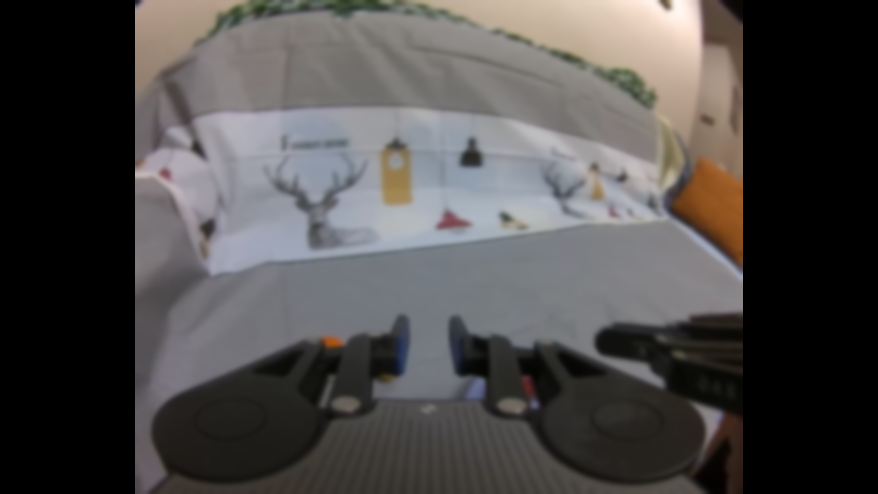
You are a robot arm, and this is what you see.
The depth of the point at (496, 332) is 34.0 cm.
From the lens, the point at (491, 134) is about 57.6 cm away.
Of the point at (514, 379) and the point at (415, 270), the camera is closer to the point at (514, 379).
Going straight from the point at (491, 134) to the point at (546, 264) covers 30.6 cm.
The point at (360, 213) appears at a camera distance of 50.7 cm.
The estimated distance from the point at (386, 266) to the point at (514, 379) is 36.1 cm.
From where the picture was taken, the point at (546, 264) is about 48.6 cm away.
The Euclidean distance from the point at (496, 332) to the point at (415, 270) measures 15.5 cm.
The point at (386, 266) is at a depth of 42.3 cm.
